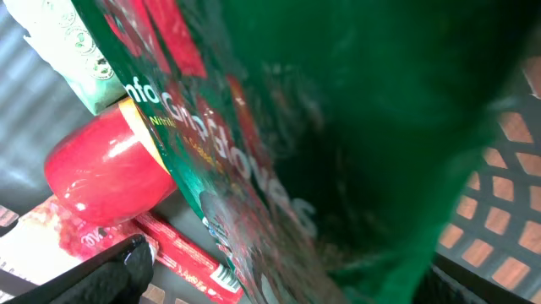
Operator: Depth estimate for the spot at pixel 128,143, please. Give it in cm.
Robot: 13.5 centimeters
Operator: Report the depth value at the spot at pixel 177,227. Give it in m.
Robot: 0.213 meters
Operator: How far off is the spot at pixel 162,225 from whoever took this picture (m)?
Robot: 0.201 meters
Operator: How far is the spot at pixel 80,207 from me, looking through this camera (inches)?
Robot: 5.4 inches
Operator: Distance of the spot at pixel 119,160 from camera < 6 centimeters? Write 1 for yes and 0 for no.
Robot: 0
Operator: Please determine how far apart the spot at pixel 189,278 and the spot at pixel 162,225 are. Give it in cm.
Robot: 5.1 centimeters
